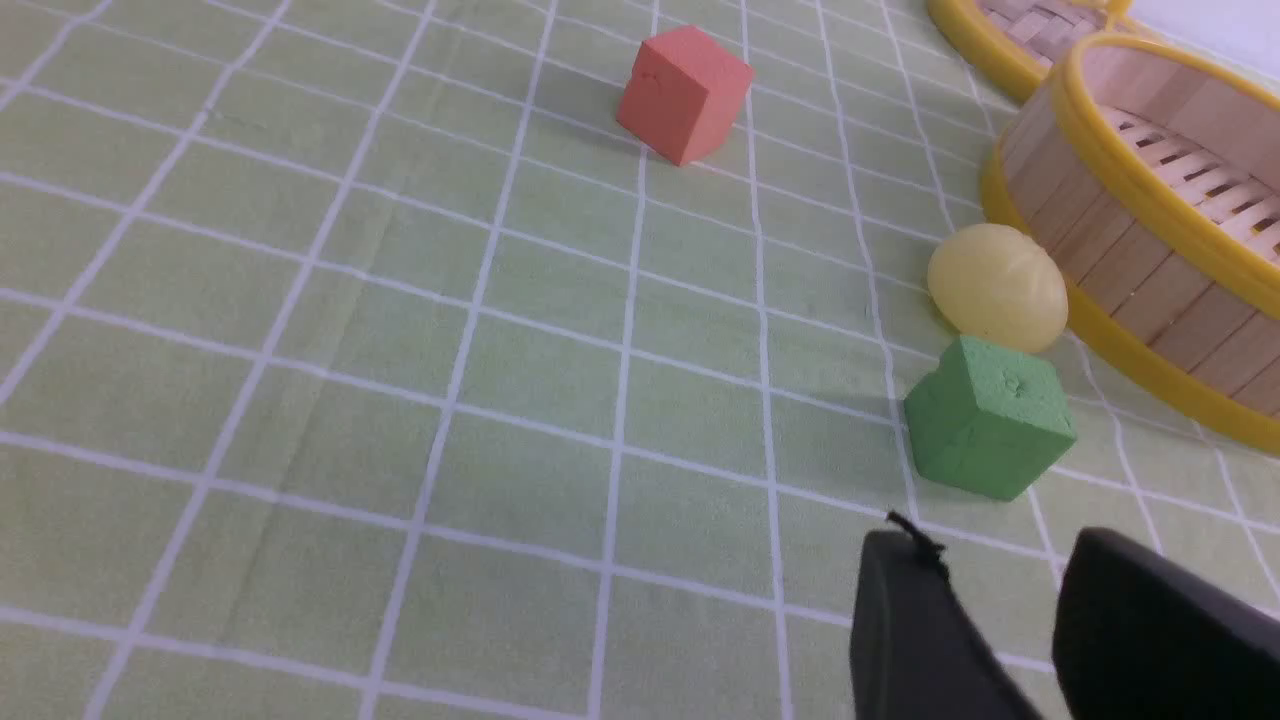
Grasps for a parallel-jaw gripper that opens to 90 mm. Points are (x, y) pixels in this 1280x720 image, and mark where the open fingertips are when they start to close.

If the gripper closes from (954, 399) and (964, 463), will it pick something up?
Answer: No

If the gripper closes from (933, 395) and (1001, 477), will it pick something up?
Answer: No

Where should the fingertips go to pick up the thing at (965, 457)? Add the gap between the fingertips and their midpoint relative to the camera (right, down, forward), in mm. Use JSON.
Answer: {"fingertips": [[891, 347], [1050, 535]], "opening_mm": 79, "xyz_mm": [106, 21, 298]}

